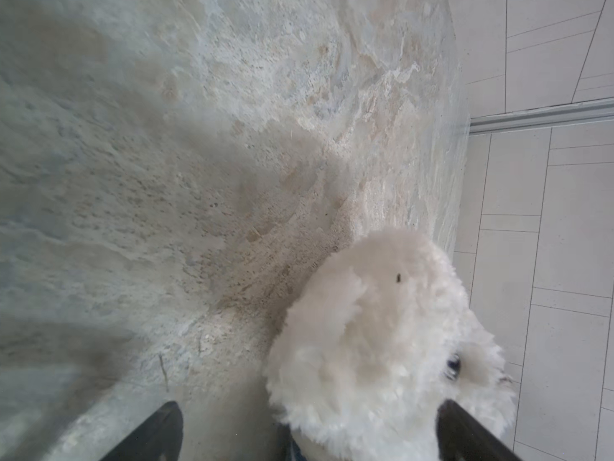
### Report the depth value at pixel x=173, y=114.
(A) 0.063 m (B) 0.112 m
B

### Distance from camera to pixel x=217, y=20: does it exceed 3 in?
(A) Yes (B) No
A

